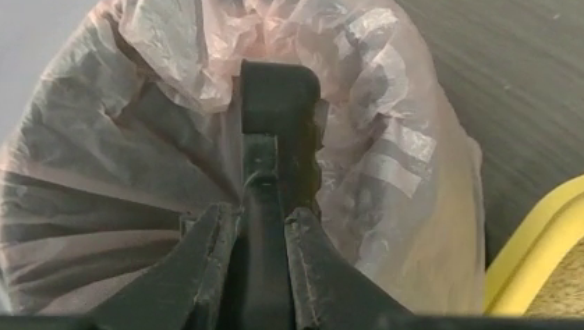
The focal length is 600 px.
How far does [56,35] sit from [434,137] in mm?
506

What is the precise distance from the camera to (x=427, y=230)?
0.802ft

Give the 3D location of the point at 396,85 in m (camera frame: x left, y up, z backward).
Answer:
(-0.043, 0.033, -0.249)

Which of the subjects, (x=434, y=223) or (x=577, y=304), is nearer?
(x=434, y=223)

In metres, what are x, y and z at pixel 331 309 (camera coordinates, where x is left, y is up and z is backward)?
(-0.005, -0.020, -0.083)

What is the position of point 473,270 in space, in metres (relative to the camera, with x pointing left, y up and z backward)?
(-0.091, -0.054, -0.311)

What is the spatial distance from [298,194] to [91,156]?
8.31 inches

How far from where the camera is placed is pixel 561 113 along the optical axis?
1.568 ft

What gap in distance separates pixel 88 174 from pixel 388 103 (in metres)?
0.201

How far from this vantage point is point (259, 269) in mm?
112

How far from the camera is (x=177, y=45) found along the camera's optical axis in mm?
319

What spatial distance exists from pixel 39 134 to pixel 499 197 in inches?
13.34

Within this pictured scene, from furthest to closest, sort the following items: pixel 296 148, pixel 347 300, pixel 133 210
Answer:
pixel 133 210 > pixel 296 148 > pixel 347 300

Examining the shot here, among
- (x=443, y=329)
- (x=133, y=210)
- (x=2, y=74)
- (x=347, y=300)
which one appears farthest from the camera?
(x=2, y=74)

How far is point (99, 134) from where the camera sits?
14.13 inches

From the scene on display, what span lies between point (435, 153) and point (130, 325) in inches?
7.36

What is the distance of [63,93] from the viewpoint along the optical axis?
0.339m

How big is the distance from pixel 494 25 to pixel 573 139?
0.397 feet

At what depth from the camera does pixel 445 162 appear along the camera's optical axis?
25.5 cm

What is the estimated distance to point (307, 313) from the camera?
0.082 metres

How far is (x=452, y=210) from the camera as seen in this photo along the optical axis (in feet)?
0.874

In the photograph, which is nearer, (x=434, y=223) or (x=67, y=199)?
(x=434, y=223)
